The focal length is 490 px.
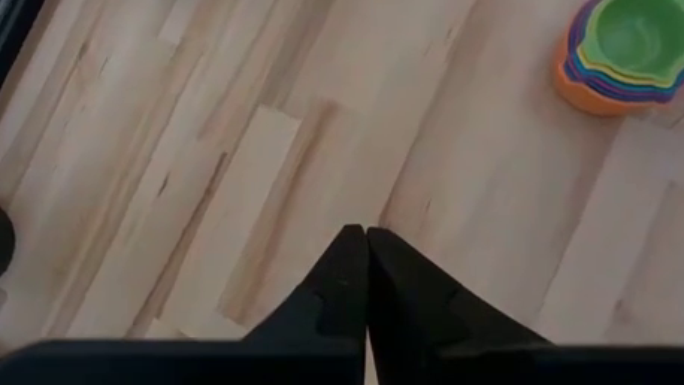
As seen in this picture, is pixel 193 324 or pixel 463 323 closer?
pixel 463 323

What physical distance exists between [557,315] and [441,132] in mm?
165

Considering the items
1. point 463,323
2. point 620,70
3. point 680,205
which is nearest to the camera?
point 463,323

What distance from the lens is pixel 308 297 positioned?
0.07m

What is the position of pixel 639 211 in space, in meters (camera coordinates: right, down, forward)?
(0.223, 0.014, 0.369)

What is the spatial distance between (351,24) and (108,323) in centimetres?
33.6

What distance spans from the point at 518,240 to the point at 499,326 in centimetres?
33.6

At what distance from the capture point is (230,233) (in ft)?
1.35

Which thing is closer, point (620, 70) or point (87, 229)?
point (620, 70)

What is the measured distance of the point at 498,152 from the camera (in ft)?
1.26

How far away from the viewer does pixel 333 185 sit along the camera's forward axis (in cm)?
40.1

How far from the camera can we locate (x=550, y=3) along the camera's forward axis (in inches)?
15.26

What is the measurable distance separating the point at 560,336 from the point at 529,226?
0.277 ft

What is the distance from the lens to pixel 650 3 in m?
0.31

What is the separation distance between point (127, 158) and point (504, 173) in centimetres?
32.5

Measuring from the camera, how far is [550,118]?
0.38 meters

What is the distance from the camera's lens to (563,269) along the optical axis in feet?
1.22

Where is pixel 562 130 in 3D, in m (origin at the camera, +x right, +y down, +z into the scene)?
(0.172, -0.049, 0.380)

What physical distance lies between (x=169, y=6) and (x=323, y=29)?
14.9cm

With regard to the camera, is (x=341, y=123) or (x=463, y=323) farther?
(x=341, y=123)

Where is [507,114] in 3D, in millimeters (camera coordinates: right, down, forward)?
(131, -63, 386)

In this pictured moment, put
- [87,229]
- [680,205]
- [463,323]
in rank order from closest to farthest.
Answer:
[463,323]
[680,205]
[87,229]

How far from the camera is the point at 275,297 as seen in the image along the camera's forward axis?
15.79 inches
